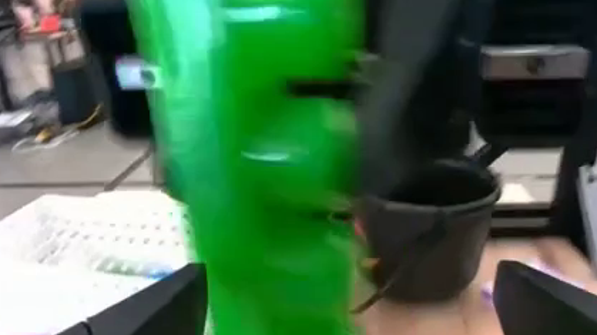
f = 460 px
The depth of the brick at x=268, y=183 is 10 cm.
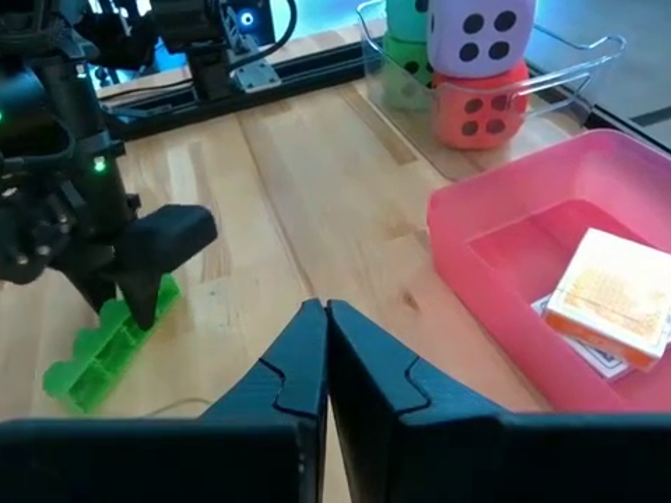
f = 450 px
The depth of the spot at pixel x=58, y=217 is 26 cm.
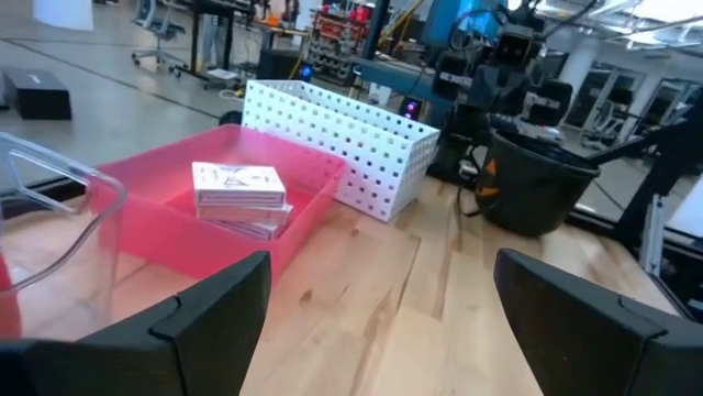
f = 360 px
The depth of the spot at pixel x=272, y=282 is 33 cm.
